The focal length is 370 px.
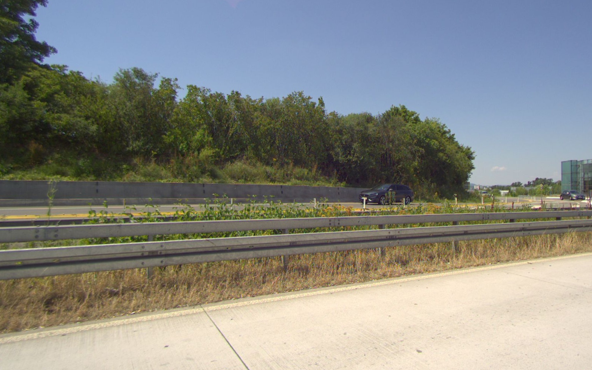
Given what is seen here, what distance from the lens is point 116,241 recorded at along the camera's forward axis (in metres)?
5.74

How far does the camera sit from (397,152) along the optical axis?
1335 inches

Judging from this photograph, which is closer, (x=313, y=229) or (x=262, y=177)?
(x=313, y=229)

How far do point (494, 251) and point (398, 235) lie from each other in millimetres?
2474

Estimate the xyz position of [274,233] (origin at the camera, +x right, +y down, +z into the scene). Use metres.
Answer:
(-0.39, 0.84, 6.70)

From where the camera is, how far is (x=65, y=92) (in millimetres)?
22805

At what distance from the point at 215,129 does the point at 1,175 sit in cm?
1312

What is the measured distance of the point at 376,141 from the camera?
111ft

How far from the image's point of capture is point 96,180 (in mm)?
18344

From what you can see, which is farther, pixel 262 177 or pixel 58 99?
pixel 262 177

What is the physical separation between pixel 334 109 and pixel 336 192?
6416 mm

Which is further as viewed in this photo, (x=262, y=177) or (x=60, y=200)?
(x=262, y=177)

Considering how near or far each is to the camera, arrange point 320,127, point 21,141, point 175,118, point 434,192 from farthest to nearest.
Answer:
point 434,192, point 320,127, point 175,118, point 21,141

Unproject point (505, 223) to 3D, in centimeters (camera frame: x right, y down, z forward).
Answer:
(475, 83, 803)

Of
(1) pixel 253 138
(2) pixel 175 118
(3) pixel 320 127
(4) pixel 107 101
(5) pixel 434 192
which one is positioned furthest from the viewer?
(5) pixel 434 192

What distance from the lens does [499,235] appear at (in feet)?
28.6

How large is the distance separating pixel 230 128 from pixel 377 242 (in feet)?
63.9

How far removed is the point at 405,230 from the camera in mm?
6725

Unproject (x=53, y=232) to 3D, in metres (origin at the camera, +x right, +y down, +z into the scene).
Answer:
(-2.85, 0.53, 4.57)

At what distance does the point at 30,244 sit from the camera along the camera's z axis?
5.51 m

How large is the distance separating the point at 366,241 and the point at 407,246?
1830 mm

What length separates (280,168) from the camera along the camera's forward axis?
82.6 feet

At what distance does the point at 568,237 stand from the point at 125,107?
21.7 m
